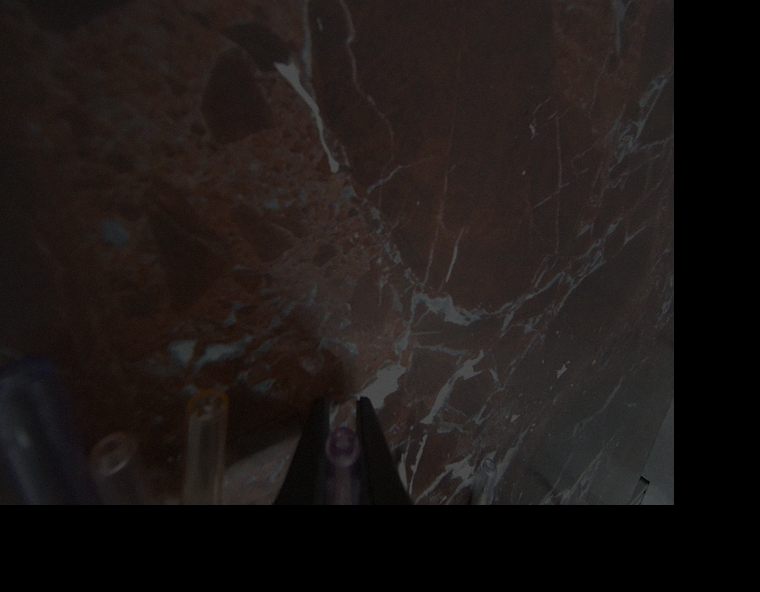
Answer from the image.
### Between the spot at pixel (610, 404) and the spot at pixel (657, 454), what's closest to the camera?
I'd say the spot at pixel (610, 404).

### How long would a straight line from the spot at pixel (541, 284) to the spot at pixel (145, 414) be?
6.8 in

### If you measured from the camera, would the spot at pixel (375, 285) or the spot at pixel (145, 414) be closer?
The spot at pixel (145, 414) is closer to the camera.

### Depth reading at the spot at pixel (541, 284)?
I'd estimate 5.7 in.

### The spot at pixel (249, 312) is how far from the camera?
3.0 in.

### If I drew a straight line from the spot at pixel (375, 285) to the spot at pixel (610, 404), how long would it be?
About 12.7 in apart.

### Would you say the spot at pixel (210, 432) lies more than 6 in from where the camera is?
no

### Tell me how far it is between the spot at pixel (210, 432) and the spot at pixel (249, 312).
1.3 in or so.

